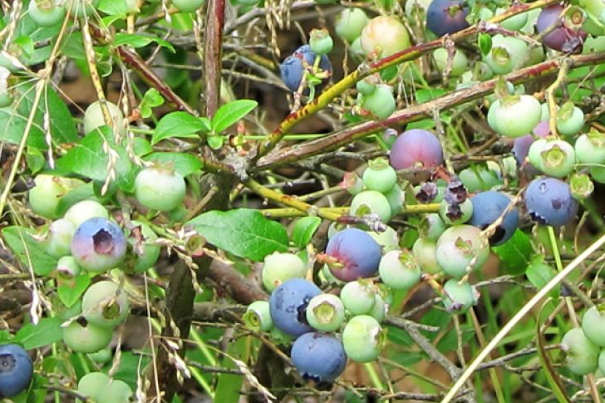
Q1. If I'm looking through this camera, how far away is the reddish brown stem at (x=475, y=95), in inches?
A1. 15.6 in

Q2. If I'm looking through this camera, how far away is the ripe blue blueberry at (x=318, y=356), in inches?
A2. 14.8 in

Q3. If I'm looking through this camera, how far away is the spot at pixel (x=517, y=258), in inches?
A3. 17.3 in

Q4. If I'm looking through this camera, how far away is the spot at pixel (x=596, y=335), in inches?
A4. 15.6 in

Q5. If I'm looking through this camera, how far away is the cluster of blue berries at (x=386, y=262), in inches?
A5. 15.1 in

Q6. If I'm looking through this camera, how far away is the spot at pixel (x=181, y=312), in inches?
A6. 17.1 in

